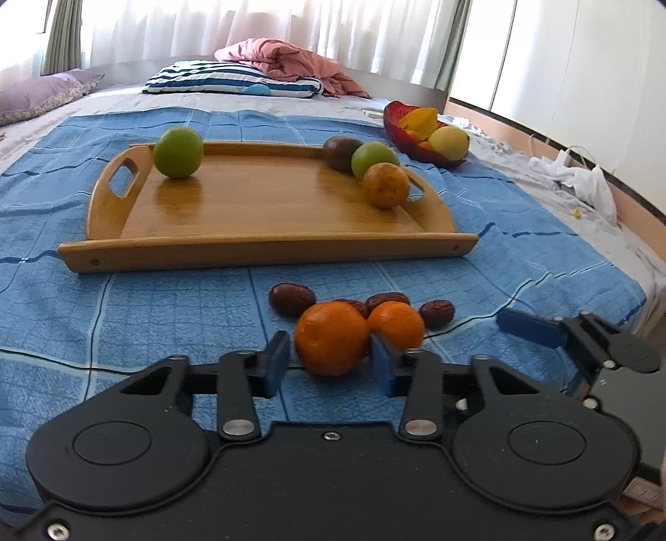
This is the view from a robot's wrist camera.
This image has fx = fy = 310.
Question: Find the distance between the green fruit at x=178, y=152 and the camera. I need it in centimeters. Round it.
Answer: 29 cm

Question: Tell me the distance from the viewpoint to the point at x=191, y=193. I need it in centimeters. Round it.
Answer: 30 cm

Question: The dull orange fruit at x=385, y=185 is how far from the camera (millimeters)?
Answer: 320 mm

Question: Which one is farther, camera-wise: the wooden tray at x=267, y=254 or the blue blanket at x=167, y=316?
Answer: The wooden tray

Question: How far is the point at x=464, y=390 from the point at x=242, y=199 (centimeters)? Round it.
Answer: 27 cm

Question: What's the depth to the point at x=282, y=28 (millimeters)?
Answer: 1319 mm

